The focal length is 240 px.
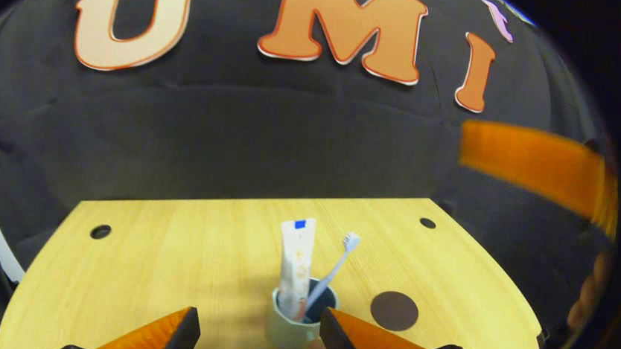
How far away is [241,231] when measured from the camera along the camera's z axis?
1.567 ft

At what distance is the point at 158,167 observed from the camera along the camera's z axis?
459mm

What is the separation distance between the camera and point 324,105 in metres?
0.503

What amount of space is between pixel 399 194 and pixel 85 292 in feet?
2.770

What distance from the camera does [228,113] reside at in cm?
45.0

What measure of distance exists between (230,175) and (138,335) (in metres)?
0.477

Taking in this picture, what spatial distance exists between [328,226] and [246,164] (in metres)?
0.247

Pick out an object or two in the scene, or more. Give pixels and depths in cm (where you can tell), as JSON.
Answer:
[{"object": "toothbrush", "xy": [333, 271]}, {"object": "wooden desktop", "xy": [156, 271], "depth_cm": 32.2}, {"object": "white toothpaste tube", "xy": [297, 263]}, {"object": "dark round coaster", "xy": [394, 310], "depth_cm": 33.9}, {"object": "pale green cup", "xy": [289, 329]}]

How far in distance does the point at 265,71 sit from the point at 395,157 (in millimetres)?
413

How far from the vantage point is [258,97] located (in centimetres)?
45.3

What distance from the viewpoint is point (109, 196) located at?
0.441 meters

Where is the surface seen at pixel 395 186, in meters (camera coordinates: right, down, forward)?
(0.257, 0.033, 0.691)

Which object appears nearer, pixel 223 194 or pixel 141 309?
pixel 141 309

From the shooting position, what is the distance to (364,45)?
0.442 metres

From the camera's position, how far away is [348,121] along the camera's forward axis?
53.8 centimetres

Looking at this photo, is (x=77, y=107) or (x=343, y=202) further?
(x=343, y=202)

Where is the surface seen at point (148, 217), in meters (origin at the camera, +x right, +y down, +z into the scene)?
(-0.370, 0.104, 0.447)
